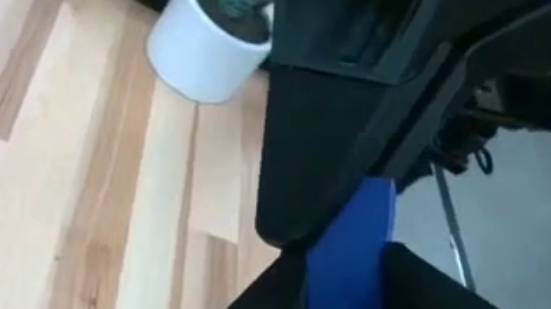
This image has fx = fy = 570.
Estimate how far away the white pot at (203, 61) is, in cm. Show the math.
Real span ~ 9.1 cm
Edge pixels: (165, 5), (248, 75)
Span in the image = sqrt((248 - 165)**2 + (75 - 5)**2) = 109 px
Depth = focal length * real span / span in the image = 570 * 9.1 / 109 = 47.6 cm
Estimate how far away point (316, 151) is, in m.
0.110
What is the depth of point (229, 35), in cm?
46.6
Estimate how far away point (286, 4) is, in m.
0.120
